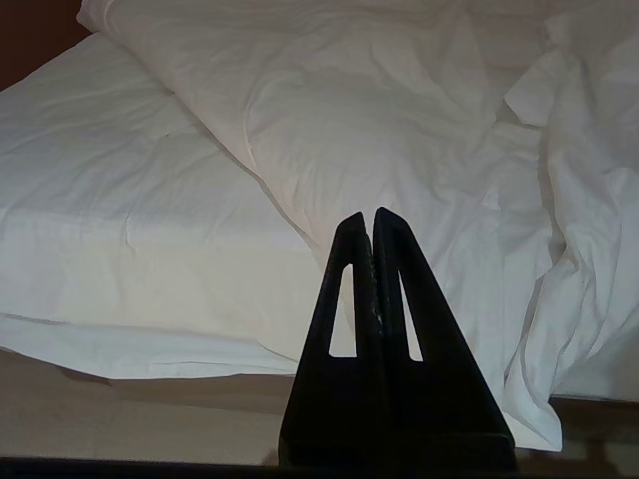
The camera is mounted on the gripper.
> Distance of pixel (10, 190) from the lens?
0.553 m.
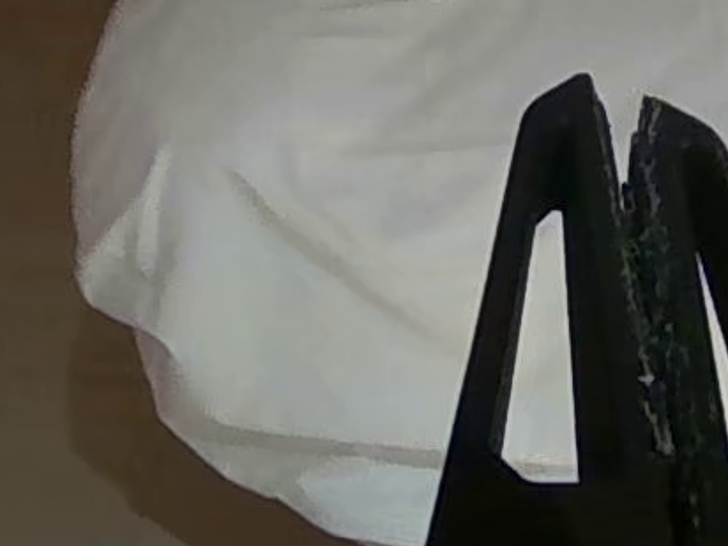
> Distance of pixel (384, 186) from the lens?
0.500 m.
